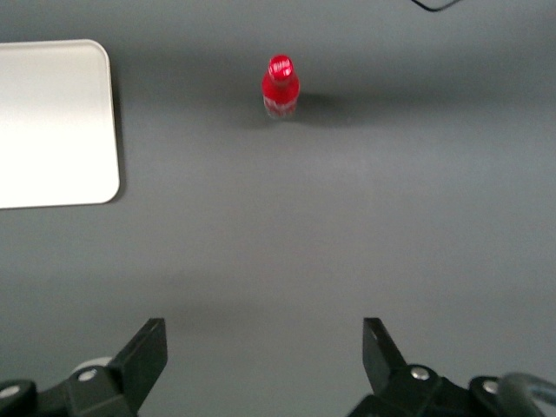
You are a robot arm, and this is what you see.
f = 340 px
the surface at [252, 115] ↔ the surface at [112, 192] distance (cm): 26.7
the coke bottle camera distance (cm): 41.4
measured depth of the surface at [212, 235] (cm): 56.7
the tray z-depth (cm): 55.0
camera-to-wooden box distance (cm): Not in frame.
